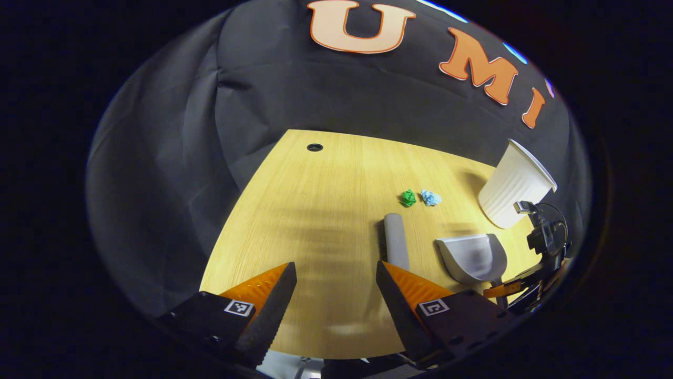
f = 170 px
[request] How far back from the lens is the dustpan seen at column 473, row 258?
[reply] 29.8 centimetres.
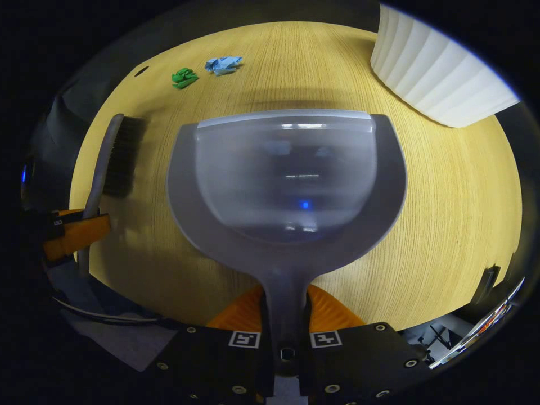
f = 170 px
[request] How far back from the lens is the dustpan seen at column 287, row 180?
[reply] 15.1 centimetres.
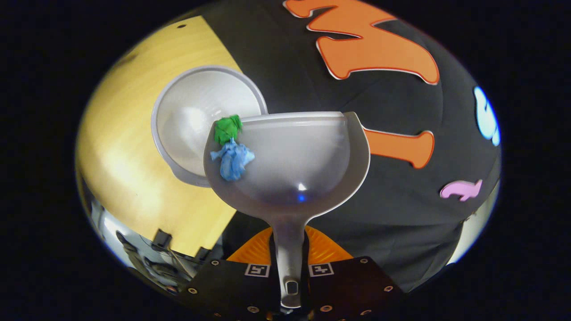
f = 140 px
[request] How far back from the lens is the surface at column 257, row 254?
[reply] 7.9 centimetres.
